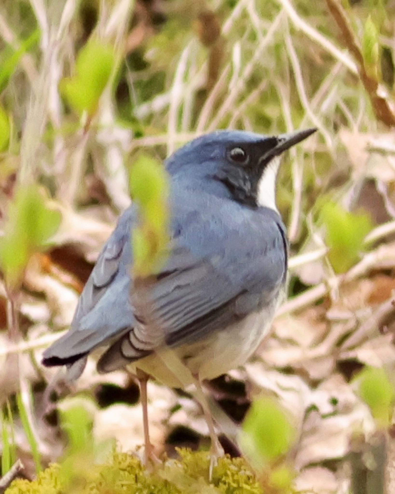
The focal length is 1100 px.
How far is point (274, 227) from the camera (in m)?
0.379
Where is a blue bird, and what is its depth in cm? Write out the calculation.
Pixel: (195, 272)
Opposite edges: (146, 457), (284, 134)
Span in pixels = sqrt((284 - 146)^2 + (457 - 134)^2) = 351 px
Actual span ≈ 11.3 cm
Depth = focal length * actual span / span in pixels = 1100 * 11.3 / 351 = 35.4 cm
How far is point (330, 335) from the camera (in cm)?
45.2
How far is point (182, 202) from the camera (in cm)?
36.9
